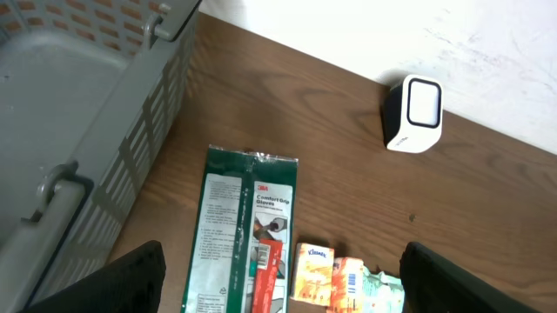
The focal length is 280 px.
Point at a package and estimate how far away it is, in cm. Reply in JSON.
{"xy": [312, 275], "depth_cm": 37.9}
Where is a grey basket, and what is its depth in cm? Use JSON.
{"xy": [96, 53], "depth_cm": 41.3}
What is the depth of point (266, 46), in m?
0.540
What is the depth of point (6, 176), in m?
0.326
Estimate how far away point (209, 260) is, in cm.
36.6
